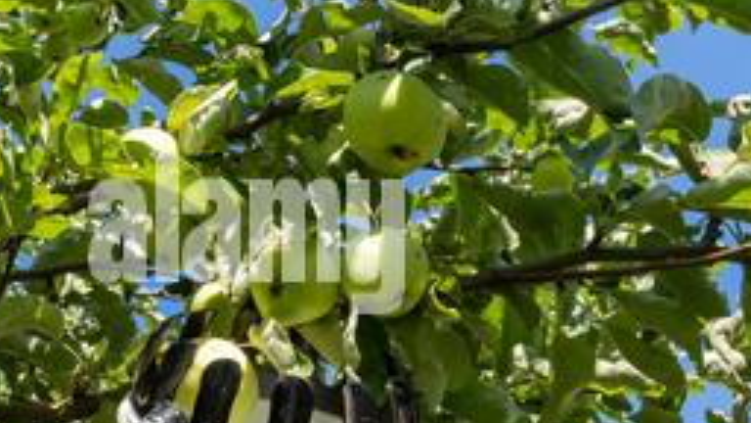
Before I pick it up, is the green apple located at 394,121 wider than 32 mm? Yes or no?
Yes.
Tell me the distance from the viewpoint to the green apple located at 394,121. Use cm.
124 cm.
